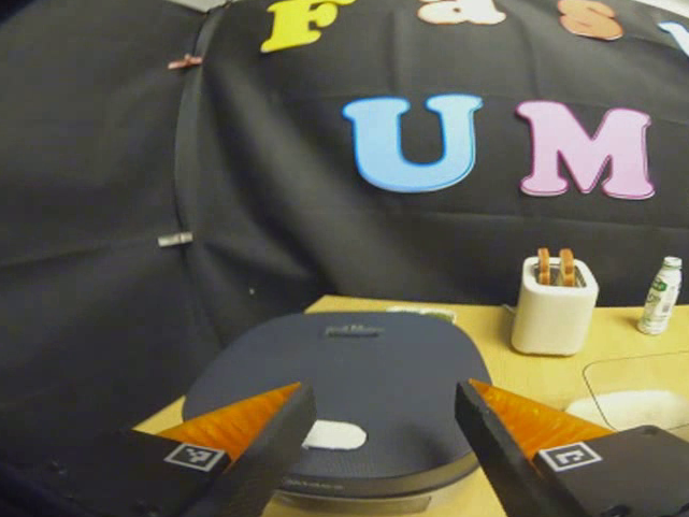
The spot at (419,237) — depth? 84.8 centimetres
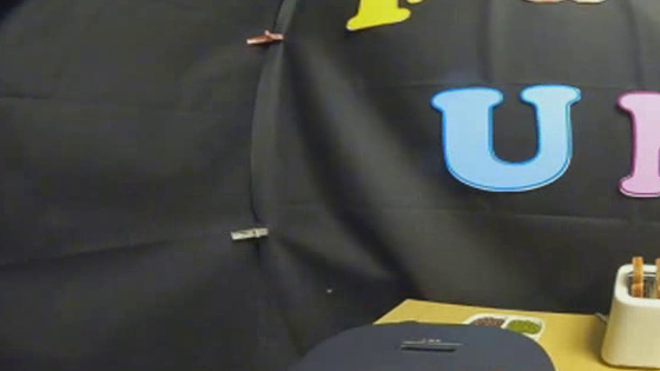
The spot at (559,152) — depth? 70.8 centimetres
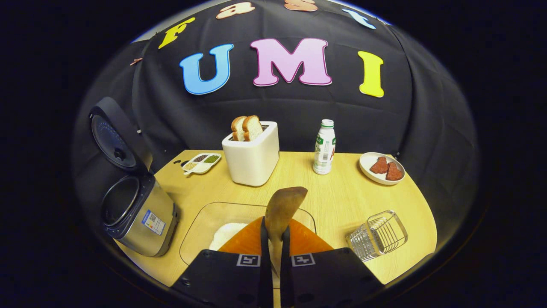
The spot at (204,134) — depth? 67.7 centimetres
